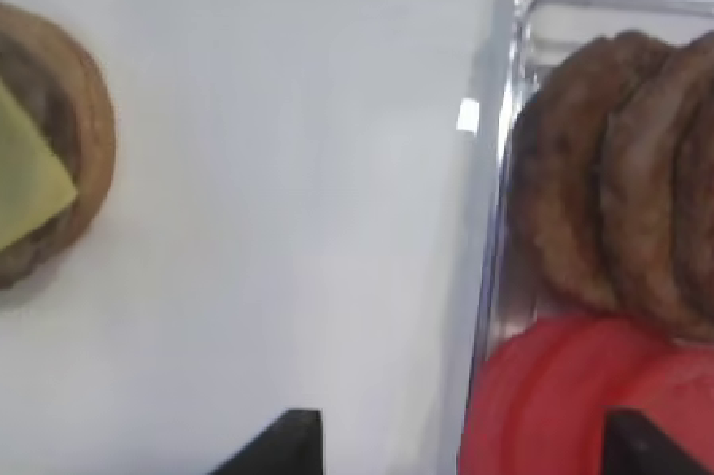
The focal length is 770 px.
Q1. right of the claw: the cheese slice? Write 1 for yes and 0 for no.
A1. 0

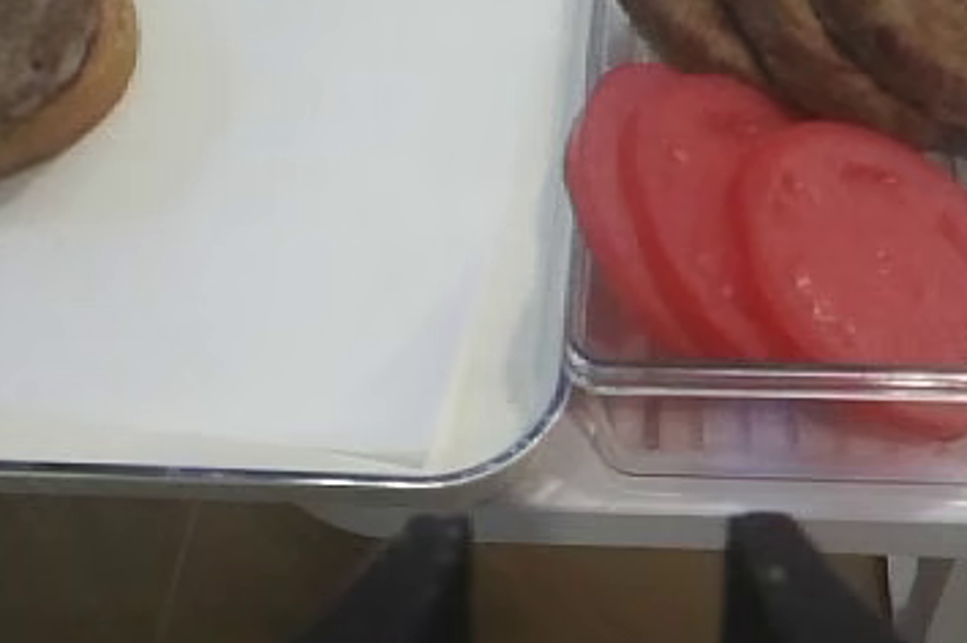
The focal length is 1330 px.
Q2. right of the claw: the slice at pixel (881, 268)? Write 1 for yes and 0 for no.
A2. 1

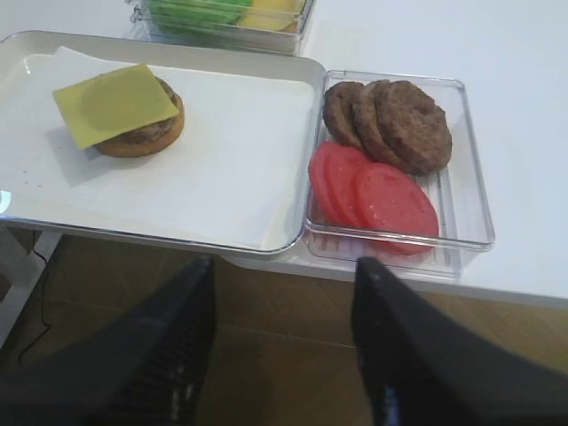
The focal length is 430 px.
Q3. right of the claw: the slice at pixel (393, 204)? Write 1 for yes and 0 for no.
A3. 1

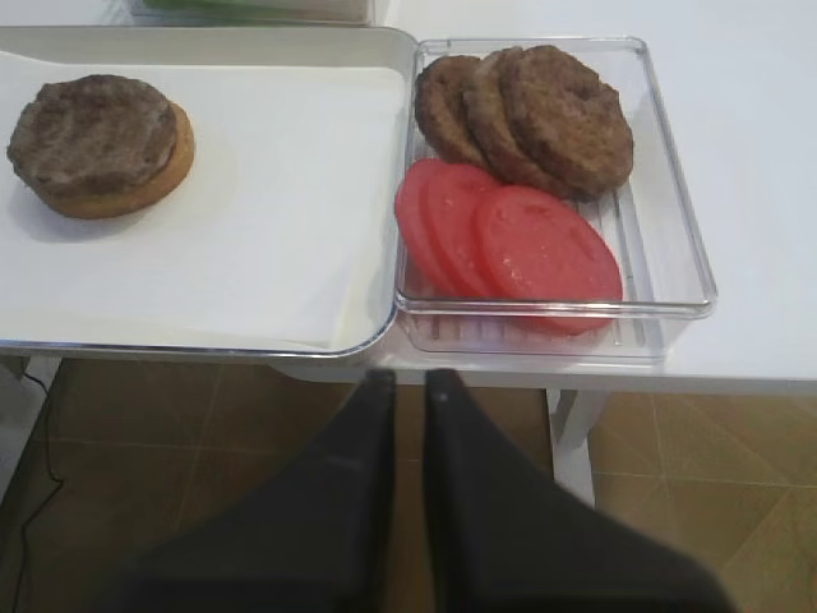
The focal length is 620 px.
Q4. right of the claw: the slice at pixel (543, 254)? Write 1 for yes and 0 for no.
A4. 1

